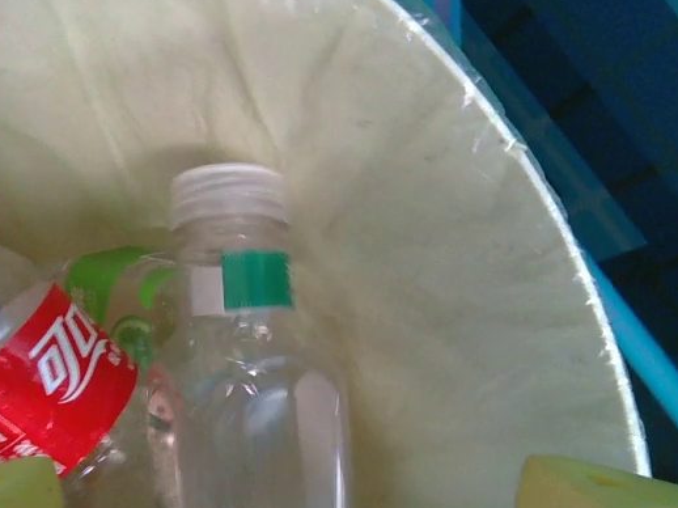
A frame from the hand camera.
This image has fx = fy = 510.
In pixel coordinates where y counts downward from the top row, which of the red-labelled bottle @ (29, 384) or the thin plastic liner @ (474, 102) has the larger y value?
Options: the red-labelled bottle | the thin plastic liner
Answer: the red-labelled bottle
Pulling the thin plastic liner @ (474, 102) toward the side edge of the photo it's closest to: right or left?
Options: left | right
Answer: right
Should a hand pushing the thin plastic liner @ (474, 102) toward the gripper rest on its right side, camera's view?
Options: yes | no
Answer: yes
